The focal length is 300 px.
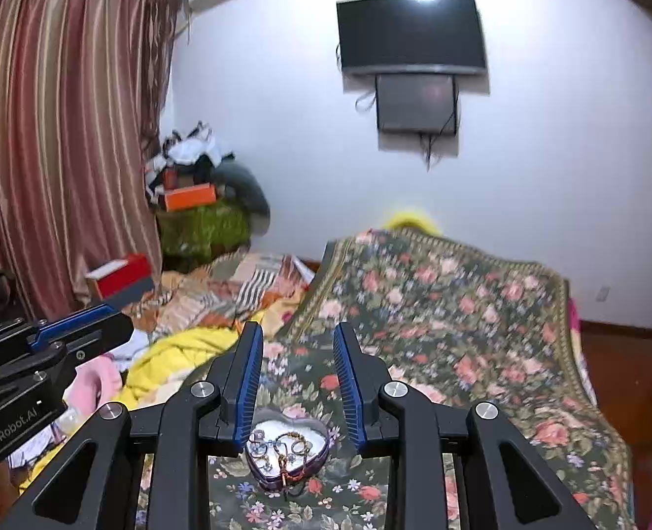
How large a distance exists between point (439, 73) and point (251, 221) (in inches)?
57.88

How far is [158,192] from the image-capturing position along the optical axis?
5.157ft

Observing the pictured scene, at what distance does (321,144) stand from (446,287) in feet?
3.814

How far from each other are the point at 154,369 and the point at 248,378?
0.543 metres

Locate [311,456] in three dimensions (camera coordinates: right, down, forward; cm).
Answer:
(-1.0, 20.9, 28.6)

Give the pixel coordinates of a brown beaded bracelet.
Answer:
[291,437]

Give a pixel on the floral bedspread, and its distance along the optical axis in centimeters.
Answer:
[452,326], 62.3 centimeters

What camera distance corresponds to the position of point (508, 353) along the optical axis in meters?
0.594

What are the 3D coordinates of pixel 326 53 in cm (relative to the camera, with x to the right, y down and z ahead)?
(3.3, -114.9, 137.1)

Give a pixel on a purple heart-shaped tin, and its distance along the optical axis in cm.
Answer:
[321, 444], 30.2 cm

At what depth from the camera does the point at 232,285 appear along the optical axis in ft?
3.715

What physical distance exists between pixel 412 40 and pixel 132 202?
1.817 metres

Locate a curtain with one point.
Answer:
(33, 128)

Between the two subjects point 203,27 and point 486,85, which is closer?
point 486,85

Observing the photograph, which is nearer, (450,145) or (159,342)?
(159,342)

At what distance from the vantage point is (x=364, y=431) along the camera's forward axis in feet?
0.228

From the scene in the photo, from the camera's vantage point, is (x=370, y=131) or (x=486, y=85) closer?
(x=486, y=85)

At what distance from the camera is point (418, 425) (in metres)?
0.066

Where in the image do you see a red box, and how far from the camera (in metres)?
(121, 276), 1.045 metres

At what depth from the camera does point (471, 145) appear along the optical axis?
4.245 feet

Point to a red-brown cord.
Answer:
(287,474)

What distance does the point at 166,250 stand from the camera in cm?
173.6

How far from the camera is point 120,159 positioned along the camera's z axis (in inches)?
58.00
